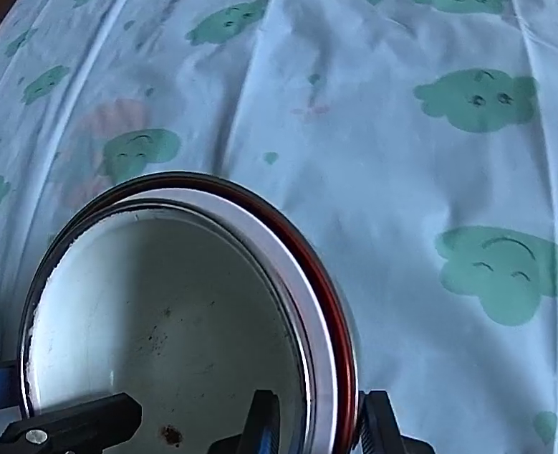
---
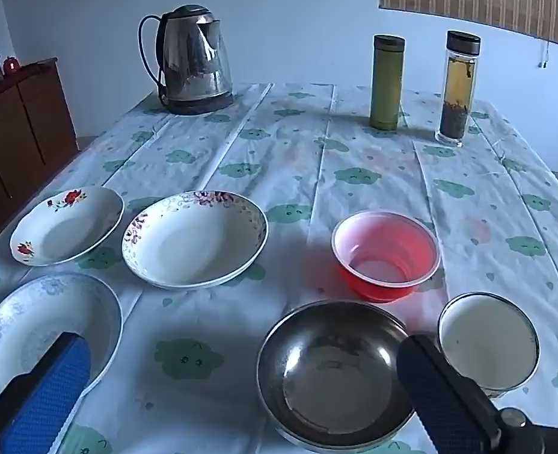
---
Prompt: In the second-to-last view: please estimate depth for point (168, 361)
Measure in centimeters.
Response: approx. 15.8 cm

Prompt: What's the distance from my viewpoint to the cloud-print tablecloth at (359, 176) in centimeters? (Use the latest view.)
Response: approx. 56.0 cm

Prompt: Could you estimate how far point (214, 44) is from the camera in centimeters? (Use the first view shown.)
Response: approx. 29.4 cm

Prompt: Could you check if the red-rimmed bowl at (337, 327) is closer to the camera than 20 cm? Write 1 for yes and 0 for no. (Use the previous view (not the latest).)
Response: 1

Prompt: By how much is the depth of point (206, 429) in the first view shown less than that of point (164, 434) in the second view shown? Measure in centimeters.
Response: 11.5 cm

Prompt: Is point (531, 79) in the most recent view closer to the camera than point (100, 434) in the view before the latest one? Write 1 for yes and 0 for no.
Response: 0

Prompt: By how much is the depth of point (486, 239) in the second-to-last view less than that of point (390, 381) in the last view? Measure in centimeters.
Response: 7.8 cm

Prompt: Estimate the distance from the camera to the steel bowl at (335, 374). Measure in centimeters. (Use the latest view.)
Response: approx. 28.4 cm

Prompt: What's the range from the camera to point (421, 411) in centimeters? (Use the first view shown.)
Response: approx. 16.1 cm

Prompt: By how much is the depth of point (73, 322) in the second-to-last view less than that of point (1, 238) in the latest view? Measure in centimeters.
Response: 31.4 cm

